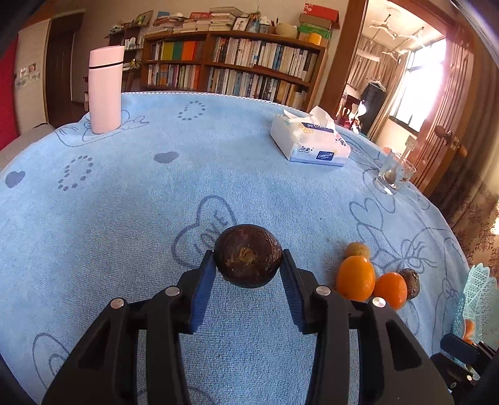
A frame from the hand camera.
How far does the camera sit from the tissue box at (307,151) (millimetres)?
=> 272 mm from the camera.
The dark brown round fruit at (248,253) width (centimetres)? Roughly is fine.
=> 4 cm, roughly.
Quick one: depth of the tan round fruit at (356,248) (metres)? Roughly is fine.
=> It's 0.16 m away.
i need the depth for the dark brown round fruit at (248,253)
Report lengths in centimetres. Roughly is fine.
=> Depth: 11 cm.
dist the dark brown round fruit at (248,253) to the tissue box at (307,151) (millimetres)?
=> It comes to 218 mm.
